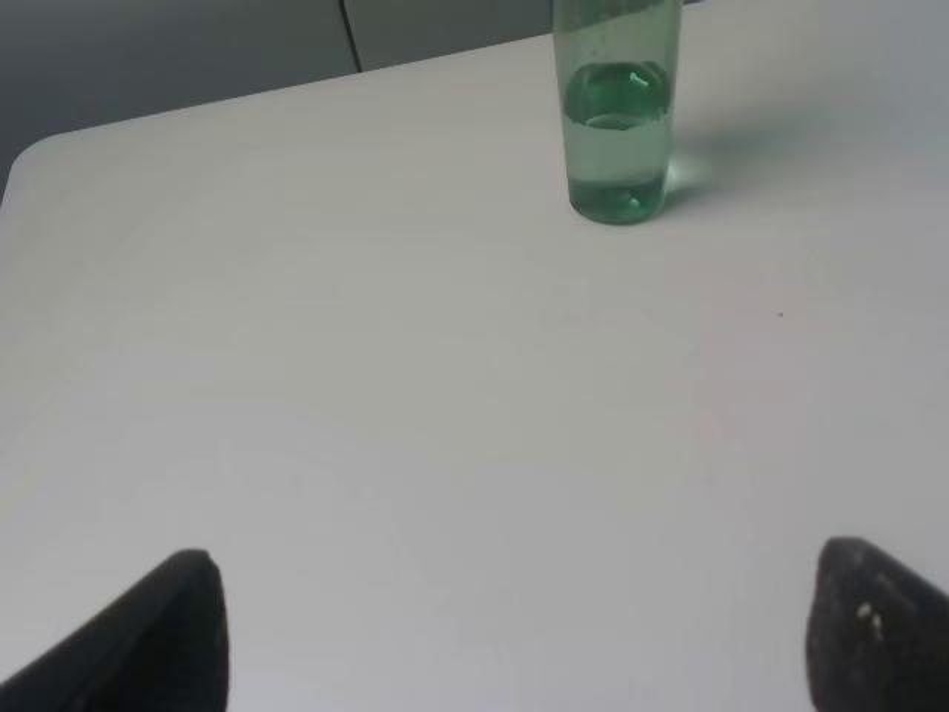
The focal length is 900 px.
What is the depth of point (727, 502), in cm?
39.6
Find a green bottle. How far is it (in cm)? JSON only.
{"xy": [614, 45], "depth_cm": 43.8}
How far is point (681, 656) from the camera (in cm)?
35.6
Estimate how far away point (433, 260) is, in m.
0.524
